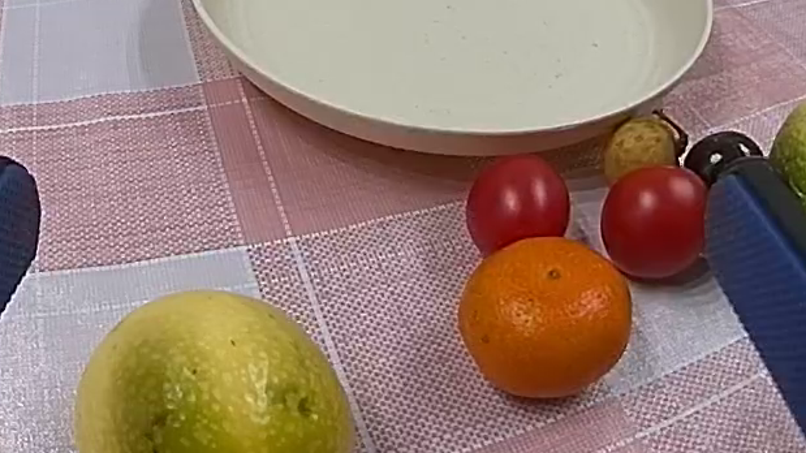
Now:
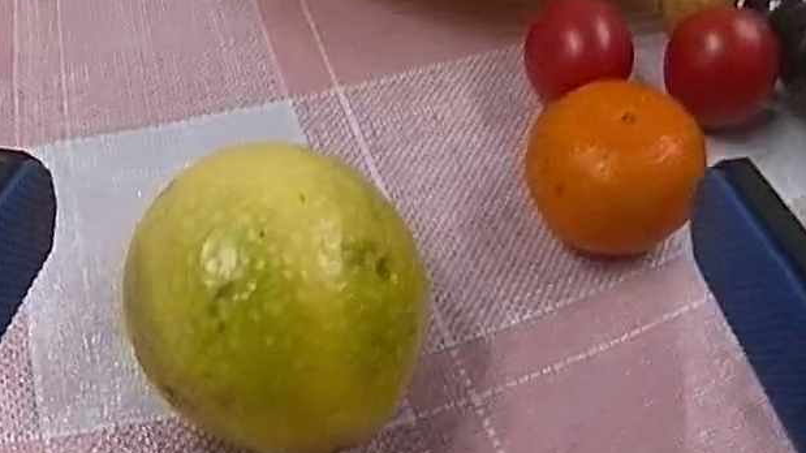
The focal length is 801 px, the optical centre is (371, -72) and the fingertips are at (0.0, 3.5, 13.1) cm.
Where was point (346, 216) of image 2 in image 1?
[273, 361]
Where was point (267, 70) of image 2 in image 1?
[226, 218]
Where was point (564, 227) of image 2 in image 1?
[494, 372]
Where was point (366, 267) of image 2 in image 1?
[288, 406]
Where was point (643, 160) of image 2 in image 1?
[565, 315]
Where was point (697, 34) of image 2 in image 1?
[633, 191]
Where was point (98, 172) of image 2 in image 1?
[63, 303]
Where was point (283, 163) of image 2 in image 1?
[221, 311]
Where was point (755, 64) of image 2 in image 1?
[688, 219]
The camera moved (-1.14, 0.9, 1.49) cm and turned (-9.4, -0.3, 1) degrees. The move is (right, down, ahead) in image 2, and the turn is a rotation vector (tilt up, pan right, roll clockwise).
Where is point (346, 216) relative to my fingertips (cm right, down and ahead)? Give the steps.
Match in image 1: (273, 361)
Lens distortion: too large to triangulate
Estimated depth ~ 11.7 cm
Right of the camera ~ -0.4 cm
Down from the camera ~ 4.4 cm
From the fingertips = (right, down, depth) - fingertips = (-0.4, 4.4, 11.7) - (0.0, 3.5, 13.1) = (-0.4, 0.9, -1.4) cm
Would the fingertips close on that exact spot? yes
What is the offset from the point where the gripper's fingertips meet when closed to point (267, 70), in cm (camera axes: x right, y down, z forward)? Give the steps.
Match in image 1: (226, 218)
Lens distortion: too large to triangulate
Estimated depth ~ 20.9 cm
Right of the camera = (x - centre x) * depth / focal length = (267 - 371) * 20.9 / 801 = -2.7 cm
Down from the camera = (y - centre y) * depth / focal length = (70 - (-72)) * 20.9 / 801 = 3.7 cm
From the fingertips = (right, down, depth) - fingertips = (-2.7, 3.7, 20.9) - (0.0, 3.5, 13.1) = (-2.7, 0.2, 7.8) cm
Would the fingertips close on that exact spot? no
